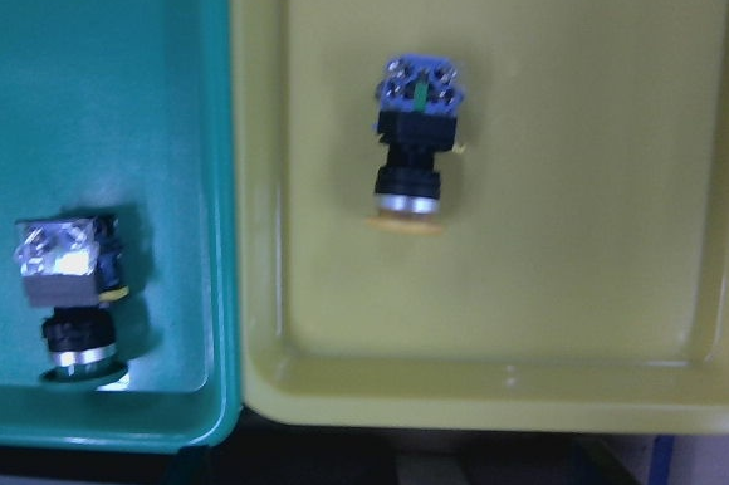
| shift to point the jaws at the yellow button at pixel x=415, y=145 (cm) | right 2 / up 9 |
| viewer distance to the yellow button at pixel x=415, y=145 (cm) | 24 |
